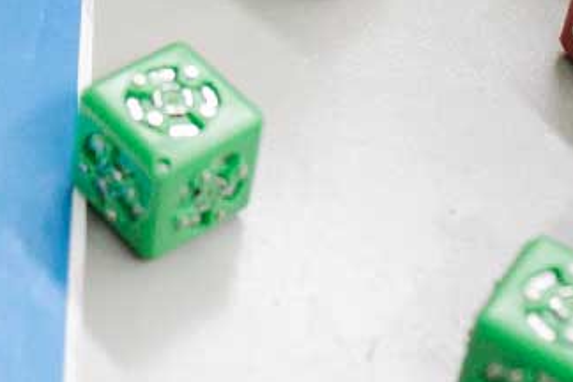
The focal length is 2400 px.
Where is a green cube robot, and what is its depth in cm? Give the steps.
Pixel: (165, 149)
Edge pixels: (145, 257), (186, 45)
Apparent span = sqrt((186 - 145)^2 + (257 - 45)^2) = 216 px
Physical span: about 6.1 cm
Distance from the camera = focal length * physical span / apparent span = 2400 * 6.1 / 216 = 67.8 cm
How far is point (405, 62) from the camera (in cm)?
76.2
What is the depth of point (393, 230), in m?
0.711
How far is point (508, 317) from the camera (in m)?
0.644
